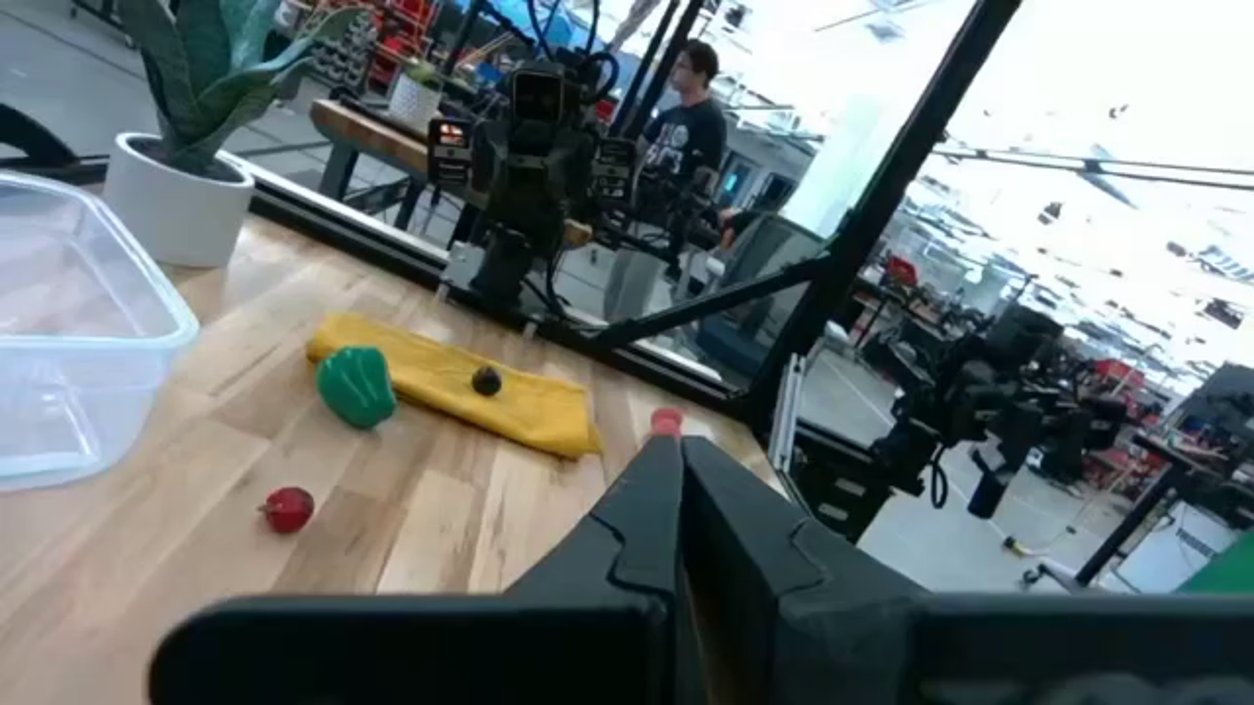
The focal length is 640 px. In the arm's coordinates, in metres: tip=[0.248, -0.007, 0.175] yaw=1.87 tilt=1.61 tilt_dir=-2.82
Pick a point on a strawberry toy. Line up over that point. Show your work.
Strawberry toy: pixel (289, 502)
Where the gripper would land: below the image
Offset right in the image ≈ -0.115 m
Offset up in the image ≈ 0.182 m
Image right, in the arm's axes = (cos(yaw), sin(yaw)) = (cos(1.87), sin(1.87)) = (-0.295, 0.956)
Image up, in the arm's axes = (-sin(yaw), cos(yaw)) = (-0.956, -0.295)
Move = offset right × image right + offset up × image up = -0.115 × (-0.295, 0.956) + 0.182 × (-0.956, -0.295) = (-0.140, -0.164) m
Goal = tip + move = (0.248, -0.007) + (-0.140, -0.164) = (0.108, -0.171) m
Distance to move = √((-0.140)² + (-0.164)²) = 0.216 m
Lined up to begin with (within 0.02 m)? 0.216 ≥ 0.02, so no
